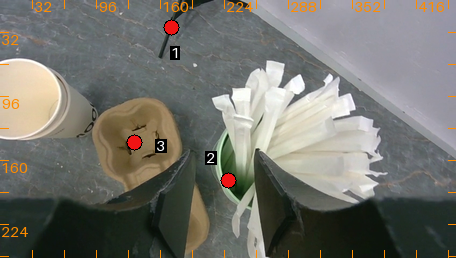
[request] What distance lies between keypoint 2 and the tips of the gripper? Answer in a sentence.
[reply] Keypoint 2 sits 10 centimetres from the gripper's fingertips.
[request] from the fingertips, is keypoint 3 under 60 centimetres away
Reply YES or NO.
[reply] YES.
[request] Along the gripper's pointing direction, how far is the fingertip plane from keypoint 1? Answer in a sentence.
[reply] The along-axis distance from the fingertips to keypoint 1 works out to 29 centimetres.
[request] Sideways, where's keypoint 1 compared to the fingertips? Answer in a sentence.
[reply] Measured left/right from the fingertips, keypoint 1 sits 9 centimetres to the left.
